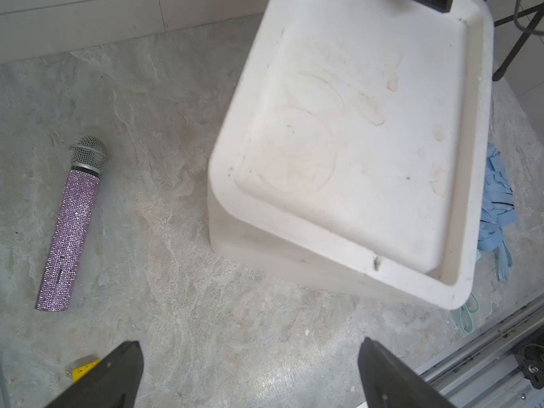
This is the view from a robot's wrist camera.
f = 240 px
From the lens, point (487, 380) is about 0.444 metres away.
When point (246, 145) and point (425, 326) are compared by distance to the camera, the closer is point (246, 145).
Relative to the camera, point (405, 119) sits at a depth of 0.199 metres.
Point (410, 260) is at a depth of 0.173 metres.
Along the camera's viewing axis, point (334, 384) is 0.376 metres out.
In camera coordinates, point (79, 157) has a depth of 0.311 metres.
A straight line from point (334, 384) to point (425, 326) would be 0.198 metres long.
